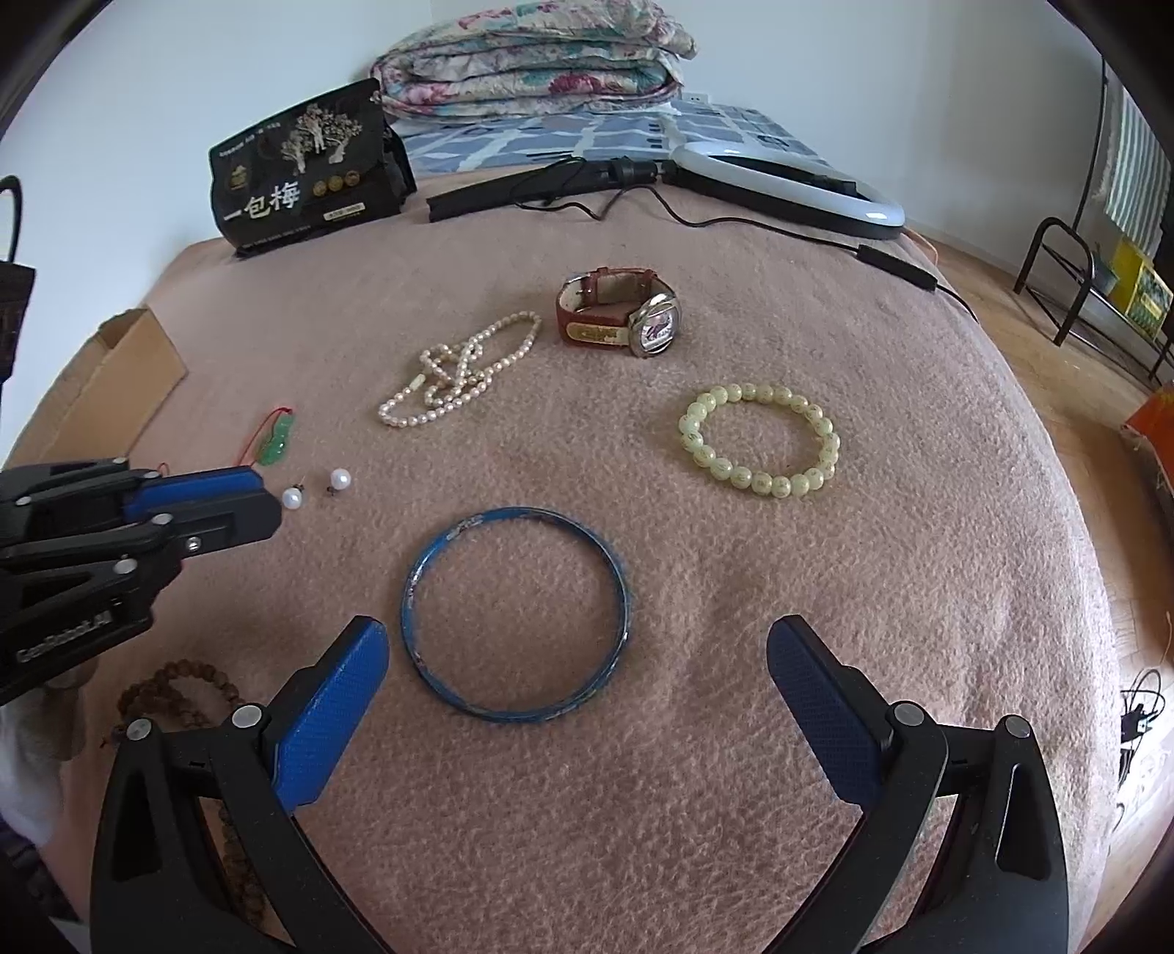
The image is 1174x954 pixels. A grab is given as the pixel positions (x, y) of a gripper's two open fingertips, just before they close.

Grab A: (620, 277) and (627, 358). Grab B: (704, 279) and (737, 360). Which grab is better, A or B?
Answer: A

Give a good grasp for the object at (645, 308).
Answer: [[537, 313], [699, 315]]

